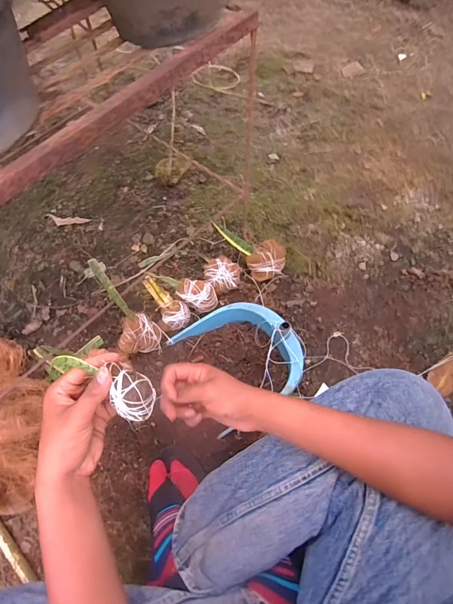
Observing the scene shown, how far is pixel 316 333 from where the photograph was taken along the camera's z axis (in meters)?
0.86

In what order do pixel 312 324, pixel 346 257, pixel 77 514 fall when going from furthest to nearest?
1. pixel 346 257
2. pixel 312 324
3. pixel 77 514

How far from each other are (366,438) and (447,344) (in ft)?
1.82

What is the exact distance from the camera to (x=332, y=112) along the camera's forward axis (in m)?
1.28

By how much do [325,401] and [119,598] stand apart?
35.8 cm

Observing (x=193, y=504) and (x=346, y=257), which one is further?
(x=346, y=257)

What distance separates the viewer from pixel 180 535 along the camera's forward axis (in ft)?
1.65

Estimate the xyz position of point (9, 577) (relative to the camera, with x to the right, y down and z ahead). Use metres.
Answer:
(-0.392, 0.497, 0.555)

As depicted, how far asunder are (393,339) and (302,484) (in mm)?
495

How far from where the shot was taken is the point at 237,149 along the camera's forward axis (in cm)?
118.2

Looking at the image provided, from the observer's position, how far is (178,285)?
79.1 centimetres

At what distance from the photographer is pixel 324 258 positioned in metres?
0.97

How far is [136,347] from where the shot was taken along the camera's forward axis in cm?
74.6

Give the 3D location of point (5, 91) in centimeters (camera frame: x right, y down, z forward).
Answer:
(-23.6, -22.1, 36.0)

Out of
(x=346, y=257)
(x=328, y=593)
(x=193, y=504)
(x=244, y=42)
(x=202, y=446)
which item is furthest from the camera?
(x=244, y=42)

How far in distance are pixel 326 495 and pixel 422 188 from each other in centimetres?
96.2

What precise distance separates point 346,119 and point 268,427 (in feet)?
3.84

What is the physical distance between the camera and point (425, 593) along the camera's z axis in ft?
1.30

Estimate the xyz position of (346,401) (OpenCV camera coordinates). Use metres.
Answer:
(0.163, 0.143, 0.509)

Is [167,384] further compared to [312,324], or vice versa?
[312,324]

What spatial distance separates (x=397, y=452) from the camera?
0.39 m

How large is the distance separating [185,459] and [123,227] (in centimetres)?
66.2

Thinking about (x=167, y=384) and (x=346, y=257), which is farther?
(x=346, y=257)
